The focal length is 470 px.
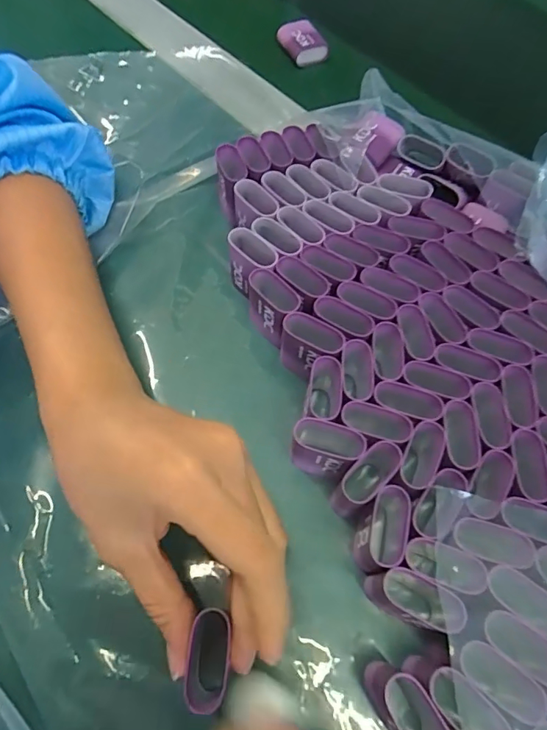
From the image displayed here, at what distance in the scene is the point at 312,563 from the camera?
0.785 ft

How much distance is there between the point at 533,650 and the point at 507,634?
0.034 ft

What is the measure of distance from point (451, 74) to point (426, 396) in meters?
0.689

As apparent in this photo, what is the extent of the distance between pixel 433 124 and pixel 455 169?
0.113ft

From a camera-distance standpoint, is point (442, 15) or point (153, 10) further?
point (442, 15)

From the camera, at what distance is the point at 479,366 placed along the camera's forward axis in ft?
0.807

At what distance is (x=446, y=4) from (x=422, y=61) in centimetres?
10.6

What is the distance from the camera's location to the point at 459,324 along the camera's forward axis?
0.252m

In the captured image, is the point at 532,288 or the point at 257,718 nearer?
the point at 257,718

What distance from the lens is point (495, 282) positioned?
0.868ft

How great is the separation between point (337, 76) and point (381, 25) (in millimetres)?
414

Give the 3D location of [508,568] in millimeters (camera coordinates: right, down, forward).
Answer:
(99, 86, 197)

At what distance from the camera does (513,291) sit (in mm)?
262

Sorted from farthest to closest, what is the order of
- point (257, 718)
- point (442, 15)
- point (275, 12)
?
1. point (442, 15)
2. point (275, 12)
3. point (257, 718)

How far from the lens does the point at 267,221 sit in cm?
28.1

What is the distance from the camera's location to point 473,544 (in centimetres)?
20.1

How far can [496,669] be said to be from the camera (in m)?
0.181

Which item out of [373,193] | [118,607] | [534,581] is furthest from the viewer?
[373,193]

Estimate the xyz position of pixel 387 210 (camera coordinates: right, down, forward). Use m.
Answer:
(0.070, -0.095, 0.286)

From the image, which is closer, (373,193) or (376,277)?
(376,277)

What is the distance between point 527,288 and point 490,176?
9.9 centimetres

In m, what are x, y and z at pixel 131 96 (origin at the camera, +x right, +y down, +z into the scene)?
(-0.111, -0.211, 0.366)

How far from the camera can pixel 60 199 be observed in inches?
10.64
